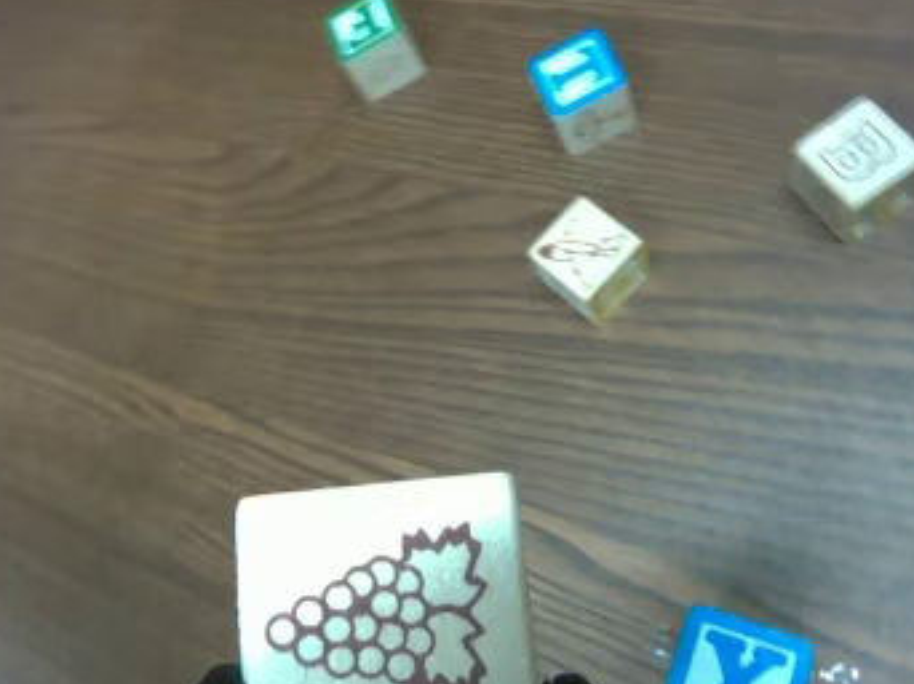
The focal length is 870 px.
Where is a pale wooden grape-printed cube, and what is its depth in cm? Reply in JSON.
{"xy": [386, 607], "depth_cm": 8.7}
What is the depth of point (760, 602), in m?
0.29
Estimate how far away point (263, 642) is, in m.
0.09
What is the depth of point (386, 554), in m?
0.09
